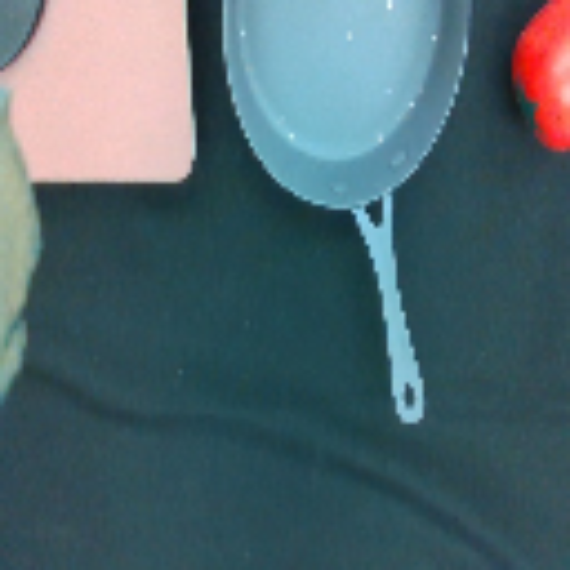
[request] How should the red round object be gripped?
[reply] Grip it gently around its sides, so that it isn't squashed and doesn't roll away.
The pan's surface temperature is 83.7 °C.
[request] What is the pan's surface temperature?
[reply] 83.7 °C
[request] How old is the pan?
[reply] I can't tell the pan's age from the photo.
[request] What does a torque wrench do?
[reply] It tightens a bolt or nut to a chosen torque.
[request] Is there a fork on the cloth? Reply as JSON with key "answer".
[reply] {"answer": "no"}
[request] Depth reading at the spot at pixel (336, 313)?
[reply] 33.7 centimetres.
[request] How far into the scene is the pan @ (345, 91), counting from the camera?
[reply] 29.4 centimetres.
